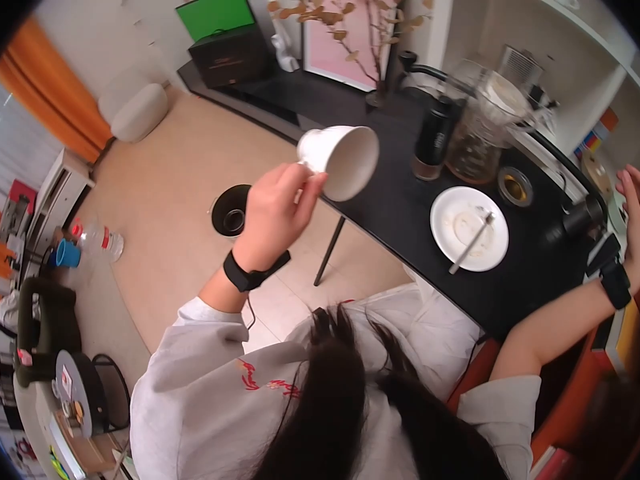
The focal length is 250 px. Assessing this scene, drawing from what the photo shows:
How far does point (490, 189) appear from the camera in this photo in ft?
1.188

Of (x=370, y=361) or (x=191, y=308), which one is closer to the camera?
(x=191, y=308)

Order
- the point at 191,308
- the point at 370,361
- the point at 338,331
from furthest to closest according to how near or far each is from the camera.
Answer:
the point at 338,331
the point at 370,361
the point at 191,308

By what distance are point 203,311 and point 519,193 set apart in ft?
1.885

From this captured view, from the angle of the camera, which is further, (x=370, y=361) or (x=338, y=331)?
(x=338, y=331)

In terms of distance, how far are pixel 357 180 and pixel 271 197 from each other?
13.0 cm

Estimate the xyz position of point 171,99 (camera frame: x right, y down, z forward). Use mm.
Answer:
(-1644, -1584, 2010)

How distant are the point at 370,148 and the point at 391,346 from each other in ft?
1.134

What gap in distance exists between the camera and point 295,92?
43.59 inches

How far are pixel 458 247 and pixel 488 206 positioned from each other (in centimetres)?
10.8

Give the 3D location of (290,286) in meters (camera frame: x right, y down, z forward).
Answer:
(-0.138, 0.219, 1.132)

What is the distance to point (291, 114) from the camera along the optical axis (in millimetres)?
1115

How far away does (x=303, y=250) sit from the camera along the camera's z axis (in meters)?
1.213

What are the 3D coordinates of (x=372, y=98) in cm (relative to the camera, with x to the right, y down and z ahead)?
(20.0, -55.5, 82.4)

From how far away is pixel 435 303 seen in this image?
0.432 meters

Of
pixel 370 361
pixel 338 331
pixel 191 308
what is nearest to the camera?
pixel 191 308

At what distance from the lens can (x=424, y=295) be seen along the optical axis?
519mm

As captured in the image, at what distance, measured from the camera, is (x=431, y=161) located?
362 millimetres

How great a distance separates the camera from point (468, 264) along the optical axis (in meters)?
0.324

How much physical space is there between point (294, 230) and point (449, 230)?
25.3 centimetres

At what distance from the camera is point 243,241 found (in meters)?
0.281

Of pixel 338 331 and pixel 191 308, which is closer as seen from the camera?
pixel 191 308

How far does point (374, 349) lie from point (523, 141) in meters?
0.545
